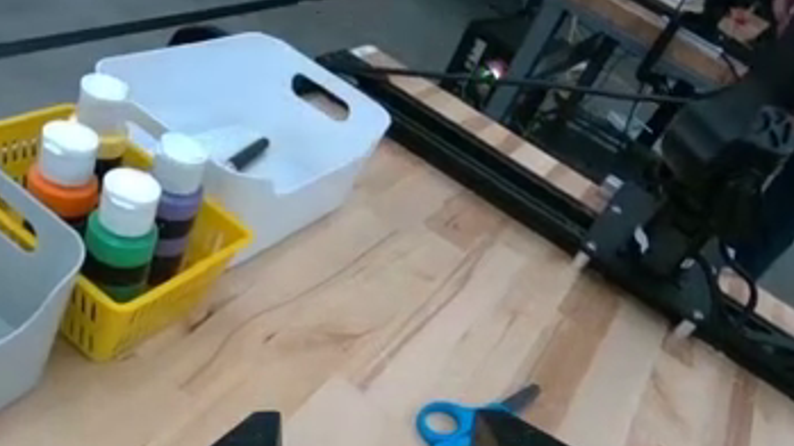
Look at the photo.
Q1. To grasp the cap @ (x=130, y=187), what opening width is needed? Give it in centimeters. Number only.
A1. 2.6

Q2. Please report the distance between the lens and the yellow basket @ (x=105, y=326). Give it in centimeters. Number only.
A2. 36.2

